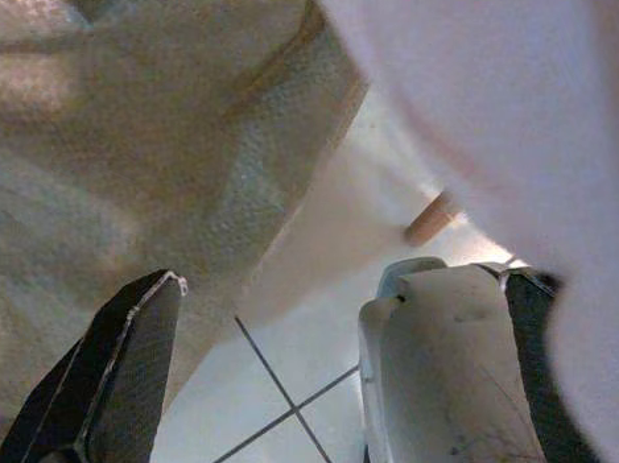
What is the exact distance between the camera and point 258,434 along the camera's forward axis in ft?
1.999

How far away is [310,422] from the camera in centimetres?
61.5

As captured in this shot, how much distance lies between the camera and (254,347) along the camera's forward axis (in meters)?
0.640

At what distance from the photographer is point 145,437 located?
0.087 meters

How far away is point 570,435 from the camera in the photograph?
78mm

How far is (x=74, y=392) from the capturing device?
7.5cm

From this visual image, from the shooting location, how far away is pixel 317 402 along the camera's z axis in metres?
0.623

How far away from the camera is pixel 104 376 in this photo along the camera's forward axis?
0.077 m

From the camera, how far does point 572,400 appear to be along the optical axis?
7.8cm
